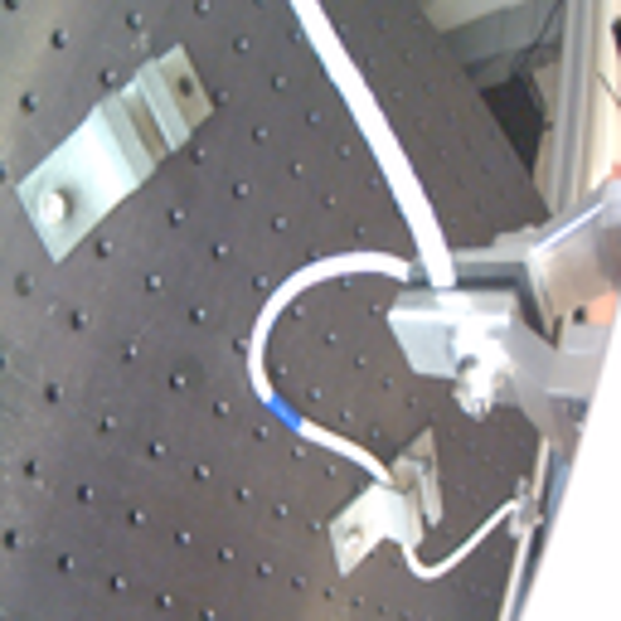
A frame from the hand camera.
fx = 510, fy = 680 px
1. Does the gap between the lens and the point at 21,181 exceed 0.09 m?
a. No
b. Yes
b.
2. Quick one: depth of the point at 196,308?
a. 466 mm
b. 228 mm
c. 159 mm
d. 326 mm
b.
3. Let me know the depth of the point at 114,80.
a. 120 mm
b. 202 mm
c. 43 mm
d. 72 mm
b.
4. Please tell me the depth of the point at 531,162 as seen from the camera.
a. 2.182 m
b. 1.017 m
b.
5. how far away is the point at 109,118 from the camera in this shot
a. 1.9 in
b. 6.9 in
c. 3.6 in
b.
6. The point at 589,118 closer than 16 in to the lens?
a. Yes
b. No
b.
